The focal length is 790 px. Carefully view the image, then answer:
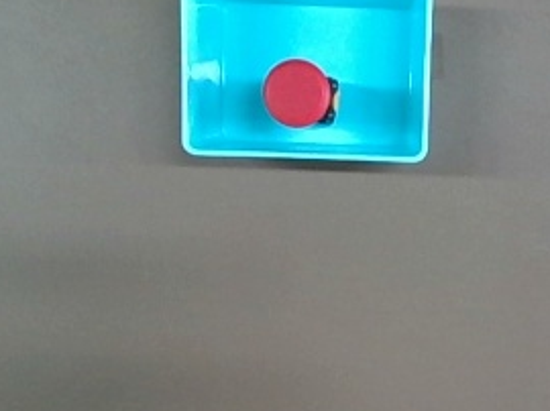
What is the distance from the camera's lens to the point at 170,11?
54.8 cm

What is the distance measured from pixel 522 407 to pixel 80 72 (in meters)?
0.379

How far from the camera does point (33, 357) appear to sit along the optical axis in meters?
0.578

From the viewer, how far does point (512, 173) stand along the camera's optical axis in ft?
1.716

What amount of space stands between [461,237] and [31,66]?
1.010 ft

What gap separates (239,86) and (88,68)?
0.100 metres

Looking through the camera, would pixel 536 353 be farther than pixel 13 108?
No

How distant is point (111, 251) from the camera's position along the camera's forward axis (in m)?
0.565

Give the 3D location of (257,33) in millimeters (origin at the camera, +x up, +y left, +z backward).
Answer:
(112, 9, -541)

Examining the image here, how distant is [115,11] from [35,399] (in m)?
0.274

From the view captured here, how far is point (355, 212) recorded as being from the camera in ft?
1.770

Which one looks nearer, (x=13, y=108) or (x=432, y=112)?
(x=432, y=112)

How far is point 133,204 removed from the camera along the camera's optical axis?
56.0 centimetres

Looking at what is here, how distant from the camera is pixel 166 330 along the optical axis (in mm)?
563

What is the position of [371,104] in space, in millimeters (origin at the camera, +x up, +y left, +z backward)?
(67, -66, -533)

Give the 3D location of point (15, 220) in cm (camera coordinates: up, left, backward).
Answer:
(-1.2, 17.3, -57.2)

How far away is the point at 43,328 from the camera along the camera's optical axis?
575 mm

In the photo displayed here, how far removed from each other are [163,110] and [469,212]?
0.216m

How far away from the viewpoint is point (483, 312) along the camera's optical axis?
1.744 feet

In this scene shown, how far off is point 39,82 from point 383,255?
25.6 centimetres

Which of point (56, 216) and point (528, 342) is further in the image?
point (56, 216)
